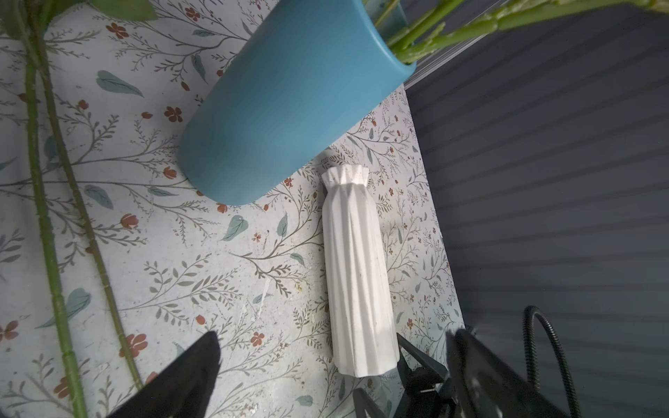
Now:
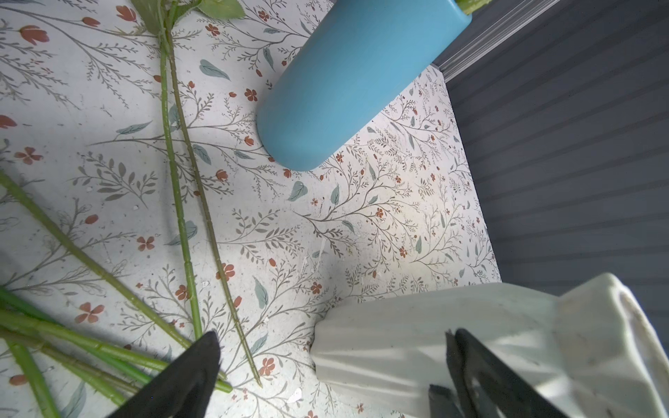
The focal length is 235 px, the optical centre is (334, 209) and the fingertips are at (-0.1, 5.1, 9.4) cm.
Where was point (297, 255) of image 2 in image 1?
[234, 305]
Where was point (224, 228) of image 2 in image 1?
[132, 289]
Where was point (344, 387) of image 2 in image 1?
out of view
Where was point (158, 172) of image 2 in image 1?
[25, 230]
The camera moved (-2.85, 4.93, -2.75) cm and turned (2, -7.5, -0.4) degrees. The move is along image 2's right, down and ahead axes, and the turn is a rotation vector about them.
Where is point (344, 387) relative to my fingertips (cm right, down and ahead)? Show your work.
In image 1: out of view, so can't triangulate
Estimated depth ≈ 23.2 cm
Right of the camera ≈ 0.9 cm
Down from the camera ≈ 16.5 cm
From the fingertips = (right, down, depth) − fingertips = (0.9, 16.5, 23.2) − (-0.1, 5.1, 9.4) = (1.0, 11.4, 13.8) cm
Between the fingers? no
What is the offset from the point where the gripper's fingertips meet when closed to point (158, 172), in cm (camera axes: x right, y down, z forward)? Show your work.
In image 1: (25, 230)
Lens distortion: small
With the camera's turn undone = (25, 230) rotated by (-2, 7.5, 0.4) degrees = (96, 233)
Parallax in x = 96 − 158 = -62 px
Pixels from centre = 96 − 334 = -238 px
Depth = (focal length × move right − pixels from centre × move ahead) ÷ parallax = (235 × (-2.85) − (-238) × (-2.75)) ÷ (-62) = (-669.75 − 654.5) ÷ (-62) = -1324.25 ÷ (-62) = 21.4 cm
Right of the camera ≈ -16.2 cm
Down from the camera ≈ -3.1 cm
From the fingertips = (right, down, depth) − fingertips = (-16.2, -3.1, 21.4) − (-0.1, 5.1, 9.4) = (-16.1, -8.2, 12.0) cm
Between the fingers? no
